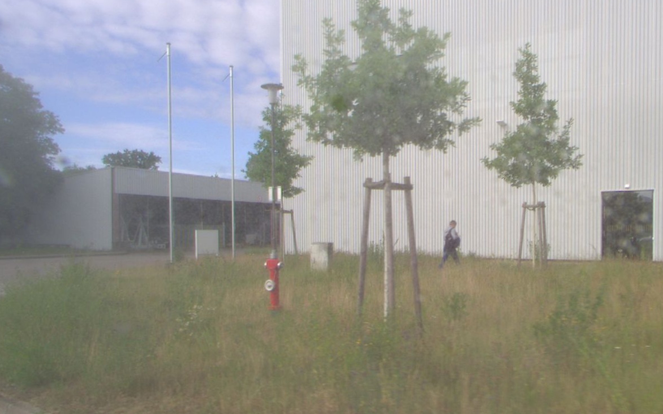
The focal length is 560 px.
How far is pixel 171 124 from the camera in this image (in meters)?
21.8

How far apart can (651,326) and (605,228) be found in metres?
17.0

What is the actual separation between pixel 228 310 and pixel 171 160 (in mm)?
12695

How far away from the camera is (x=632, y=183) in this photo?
70.7 feet

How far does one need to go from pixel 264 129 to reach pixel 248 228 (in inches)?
1444

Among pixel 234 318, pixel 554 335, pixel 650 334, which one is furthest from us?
pixel 234 318

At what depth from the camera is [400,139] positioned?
7.55 metres

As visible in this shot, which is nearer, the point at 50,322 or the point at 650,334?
the point at 650,334

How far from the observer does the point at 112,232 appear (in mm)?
40131

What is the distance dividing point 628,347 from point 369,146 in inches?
160

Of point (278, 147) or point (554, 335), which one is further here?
point (278, 147)

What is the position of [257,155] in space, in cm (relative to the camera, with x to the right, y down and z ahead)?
(-246, -165, 1953)

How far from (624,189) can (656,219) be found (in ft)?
5.65

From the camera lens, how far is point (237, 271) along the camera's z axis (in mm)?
16963

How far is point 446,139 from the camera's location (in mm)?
7886

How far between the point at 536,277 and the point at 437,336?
21.5 feet

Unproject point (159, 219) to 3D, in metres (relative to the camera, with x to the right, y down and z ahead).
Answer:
(-14.38, 1.10, 49.55)

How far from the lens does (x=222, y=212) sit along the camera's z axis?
5563 cm

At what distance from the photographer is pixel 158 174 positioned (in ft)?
140

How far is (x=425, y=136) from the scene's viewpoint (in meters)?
7.81

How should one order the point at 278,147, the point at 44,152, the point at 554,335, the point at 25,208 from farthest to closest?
the point at 44,152, the point at 25,208, the point at 278,147, the point at 554,335

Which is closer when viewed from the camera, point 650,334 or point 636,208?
point 650,334

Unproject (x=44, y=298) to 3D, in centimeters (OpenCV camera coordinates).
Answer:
(-362, 114, 757)
